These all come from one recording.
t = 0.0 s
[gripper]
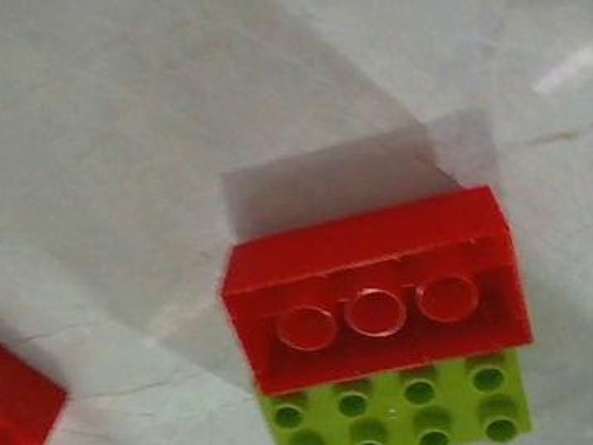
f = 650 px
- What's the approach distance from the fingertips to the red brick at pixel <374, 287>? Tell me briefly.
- It's 1.7 inches.
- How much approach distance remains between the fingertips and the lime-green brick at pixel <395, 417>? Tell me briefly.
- About 1.7 inches along the axis.
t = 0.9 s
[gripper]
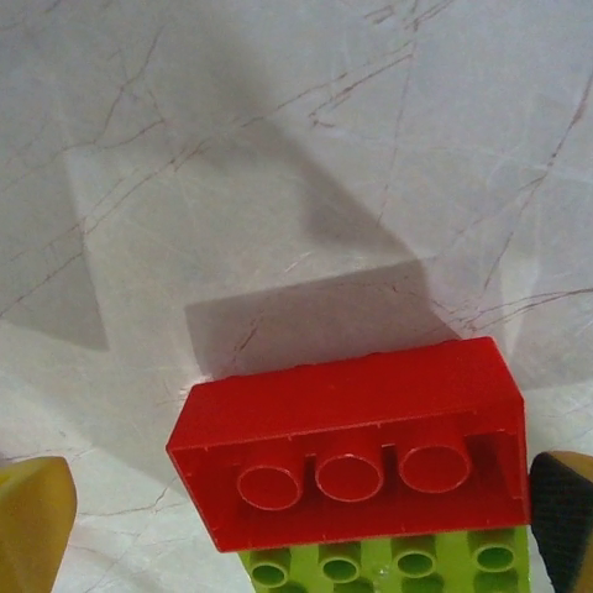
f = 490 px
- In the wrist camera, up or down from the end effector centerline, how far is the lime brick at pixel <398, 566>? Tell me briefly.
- Jog 0.9 inches down.
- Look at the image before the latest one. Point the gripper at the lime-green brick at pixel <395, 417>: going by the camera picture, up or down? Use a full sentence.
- Go down to aim at the lime-green brick at pixel <395, 417>.
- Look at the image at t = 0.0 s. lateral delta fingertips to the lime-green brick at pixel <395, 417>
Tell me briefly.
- My estimate is 0.9 inches to the right.
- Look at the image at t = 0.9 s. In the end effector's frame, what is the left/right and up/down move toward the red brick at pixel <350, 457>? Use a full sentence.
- The offset is 0.3 inches to the right and 0.4 inches up.
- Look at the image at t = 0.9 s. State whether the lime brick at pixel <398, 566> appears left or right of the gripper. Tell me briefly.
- The lime brick at pixel <398, 566>? right.
